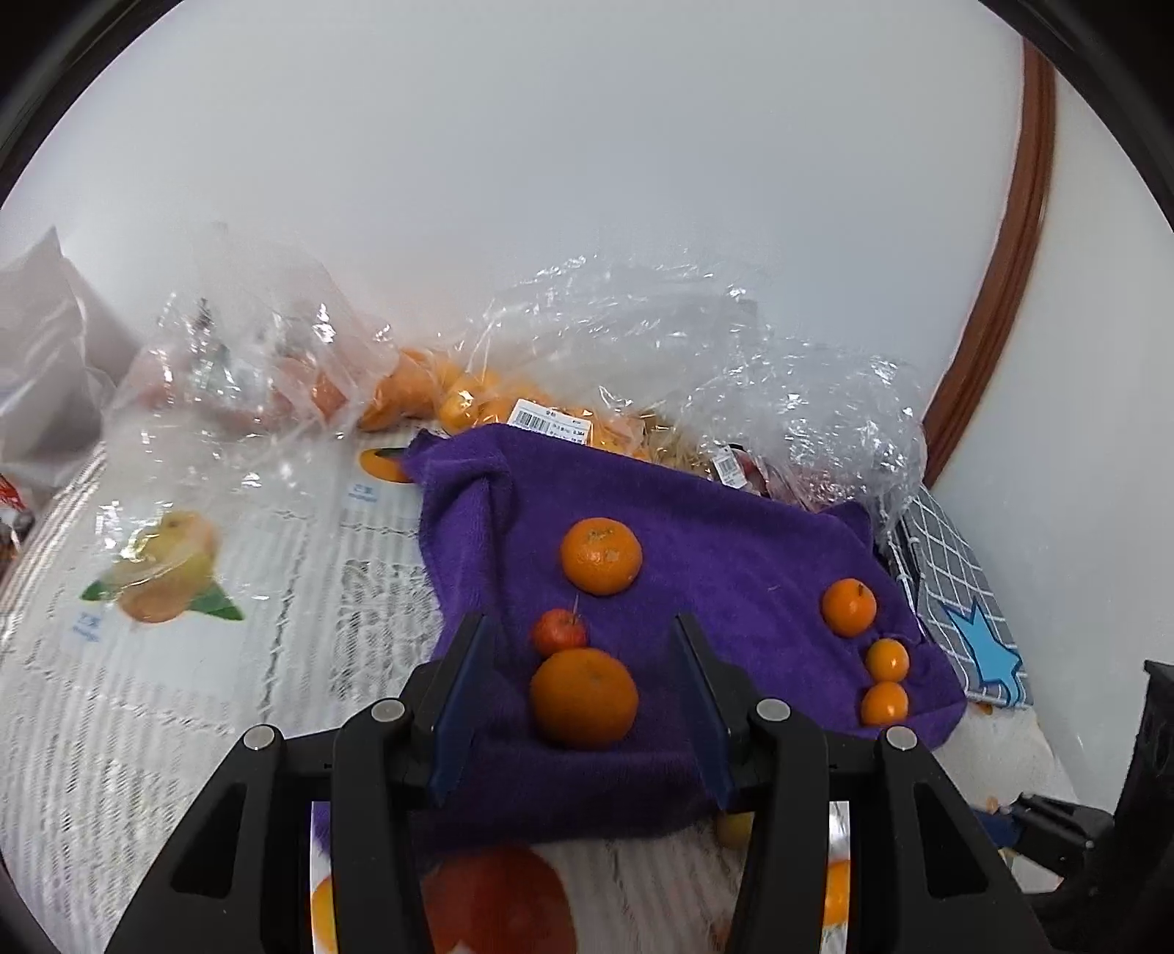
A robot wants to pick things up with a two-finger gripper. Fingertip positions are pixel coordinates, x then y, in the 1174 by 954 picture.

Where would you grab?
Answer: [[558, 608], [563, 523]]

